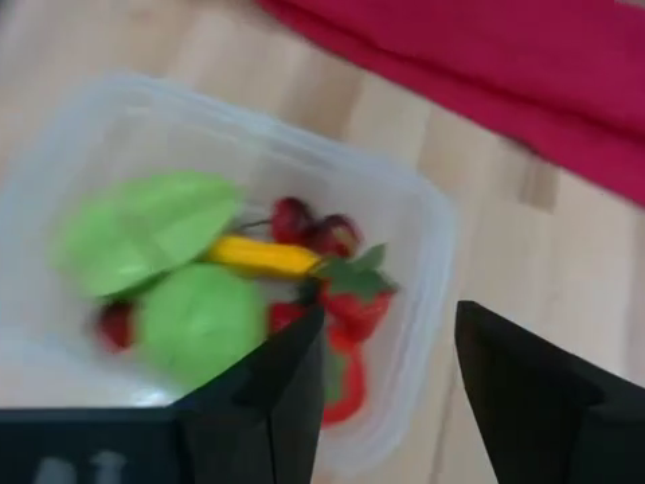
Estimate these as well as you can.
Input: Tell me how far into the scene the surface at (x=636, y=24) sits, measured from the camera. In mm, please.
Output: Around 277 millimeters.
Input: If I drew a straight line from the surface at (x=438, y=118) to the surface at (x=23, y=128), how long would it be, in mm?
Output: Around 224 millimeters, point to point.
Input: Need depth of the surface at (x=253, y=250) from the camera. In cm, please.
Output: 20.2 centimeters.
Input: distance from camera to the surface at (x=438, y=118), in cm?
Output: That's 25.6 centimeters.
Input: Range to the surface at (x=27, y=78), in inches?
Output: Maybe 9.4 inches.
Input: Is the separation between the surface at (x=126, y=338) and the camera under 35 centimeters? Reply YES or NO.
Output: YES
